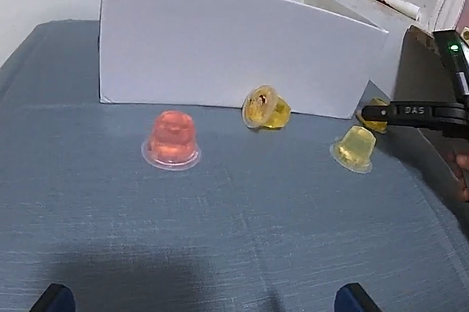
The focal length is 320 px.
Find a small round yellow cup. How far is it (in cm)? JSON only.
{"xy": [265, 108], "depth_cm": 27.5}
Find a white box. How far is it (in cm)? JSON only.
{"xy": [208, 36], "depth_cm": 24.8}
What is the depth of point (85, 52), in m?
0.358
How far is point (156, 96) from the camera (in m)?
0.286
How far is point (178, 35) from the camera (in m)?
0.243
